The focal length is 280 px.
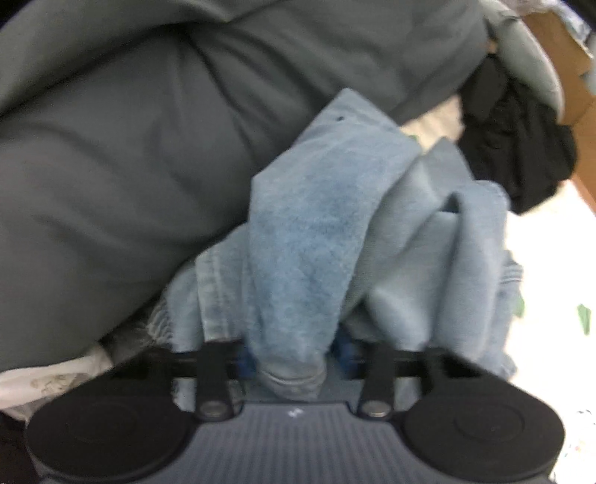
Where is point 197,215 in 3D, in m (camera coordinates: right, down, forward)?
(-0.071, -0.033, 0.184)

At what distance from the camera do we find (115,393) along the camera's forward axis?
0.055 m

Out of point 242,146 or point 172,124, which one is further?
point 242,146

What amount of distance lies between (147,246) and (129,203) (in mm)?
36

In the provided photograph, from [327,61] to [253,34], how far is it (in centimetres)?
6.8

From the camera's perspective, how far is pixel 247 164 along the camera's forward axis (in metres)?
0.189

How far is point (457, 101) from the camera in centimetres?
28.6

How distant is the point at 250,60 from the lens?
0.139 meters

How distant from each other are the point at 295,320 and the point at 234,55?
6.22 inches

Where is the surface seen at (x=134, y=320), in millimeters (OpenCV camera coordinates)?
(-146, 54, 210)

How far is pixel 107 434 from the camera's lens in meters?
0.040

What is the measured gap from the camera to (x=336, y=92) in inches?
7.58

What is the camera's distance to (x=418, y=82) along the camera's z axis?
24.3cm

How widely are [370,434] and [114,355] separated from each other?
242 millimetres

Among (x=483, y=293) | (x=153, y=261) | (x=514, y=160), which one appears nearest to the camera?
(x=483, y=293)

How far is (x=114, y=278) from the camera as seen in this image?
0.515 ft

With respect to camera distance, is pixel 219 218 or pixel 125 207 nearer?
pixel 125 207

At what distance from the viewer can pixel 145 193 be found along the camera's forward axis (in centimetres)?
14.5

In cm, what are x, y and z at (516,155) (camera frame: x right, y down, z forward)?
(29.8, -14.3, 25.9)

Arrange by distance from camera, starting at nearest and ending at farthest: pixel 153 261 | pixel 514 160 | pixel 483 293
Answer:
pixel 483 293, pixel 153 261, pixel 514 160

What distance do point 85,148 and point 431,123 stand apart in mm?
374

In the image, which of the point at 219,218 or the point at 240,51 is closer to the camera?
the point at 240,51

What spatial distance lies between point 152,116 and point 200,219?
0.084 m
